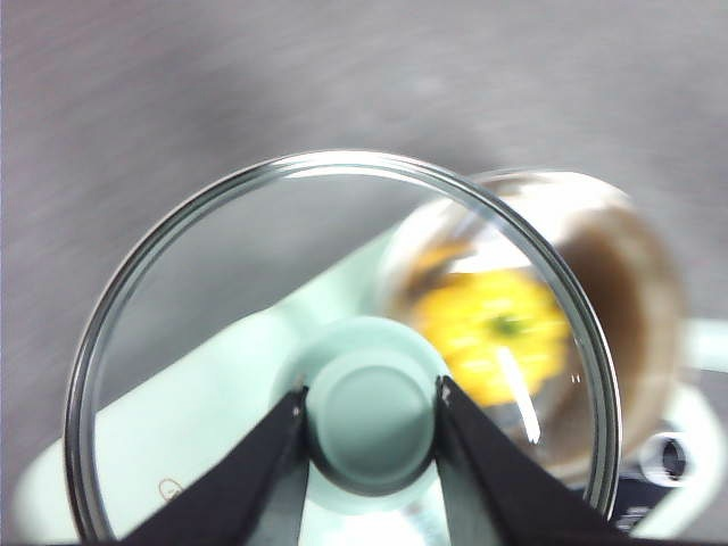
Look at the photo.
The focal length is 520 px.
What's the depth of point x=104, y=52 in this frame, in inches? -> 16 inches.
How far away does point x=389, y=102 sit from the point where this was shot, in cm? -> 43 centimeters.
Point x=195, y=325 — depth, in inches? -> 15 inches.
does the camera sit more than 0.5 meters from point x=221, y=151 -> No.
